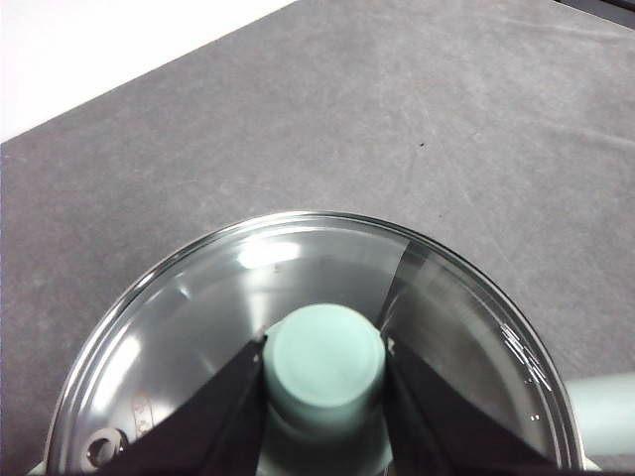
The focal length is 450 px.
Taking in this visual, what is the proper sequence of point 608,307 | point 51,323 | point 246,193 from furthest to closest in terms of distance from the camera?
point 246,193 > point 608,307 > point 51,323

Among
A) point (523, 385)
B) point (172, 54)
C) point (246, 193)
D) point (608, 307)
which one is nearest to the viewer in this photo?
point (523, 385)

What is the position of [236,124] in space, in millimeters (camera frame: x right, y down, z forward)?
(-87, -112, 442)

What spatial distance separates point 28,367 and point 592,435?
12.43 inches

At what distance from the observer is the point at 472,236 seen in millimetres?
368

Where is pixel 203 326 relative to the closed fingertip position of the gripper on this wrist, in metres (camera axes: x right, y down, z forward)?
(-0.045, 0.002, 0.039)

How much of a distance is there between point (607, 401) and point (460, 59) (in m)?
0.444

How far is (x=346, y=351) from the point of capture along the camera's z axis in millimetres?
109

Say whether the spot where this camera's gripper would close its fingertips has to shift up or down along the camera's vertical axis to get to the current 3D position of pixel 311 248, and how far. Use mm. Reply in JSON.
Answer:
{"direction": "up", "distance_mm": 26}

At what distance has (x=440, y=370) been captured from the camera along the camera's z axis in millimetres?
163

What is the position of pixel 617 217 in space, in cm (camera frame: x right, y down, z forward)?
(24.7, -1.8, 38.3)

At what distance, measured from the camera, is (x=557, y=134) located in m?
0.446

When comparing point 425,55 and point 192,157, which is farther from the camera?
point 425,55

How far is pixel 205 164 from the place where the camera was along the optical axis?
40.8 cm

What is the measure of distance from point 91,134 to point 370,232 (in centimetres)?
35.5

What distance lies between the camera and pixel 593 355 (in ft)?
1.012

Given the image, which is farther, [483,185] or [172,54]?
[172,54]

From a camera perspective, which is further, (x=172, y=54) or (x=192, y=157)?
(x=172, y=54)

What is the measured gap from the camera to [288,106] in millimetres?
462

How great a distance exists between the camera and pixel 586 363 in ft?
1.002

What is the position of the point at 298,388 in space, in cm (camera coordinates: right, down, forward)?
(-0.6, 3.4, 10.2)

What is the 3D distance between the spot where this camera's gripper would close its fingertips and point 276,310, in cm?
5.1

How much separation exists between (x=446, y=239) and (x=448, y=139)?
0.123 metres

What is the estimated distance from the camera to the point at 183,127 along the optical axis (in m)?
0.436

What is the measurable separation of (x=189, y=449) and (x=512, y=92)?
0.506 metres

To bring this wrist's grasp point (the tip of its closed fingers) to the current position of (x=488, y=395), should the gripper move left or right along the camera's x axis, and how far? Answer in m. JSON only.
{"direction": "right", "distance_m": 0.056}

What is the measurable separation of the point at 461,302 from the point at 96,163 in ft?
1.173
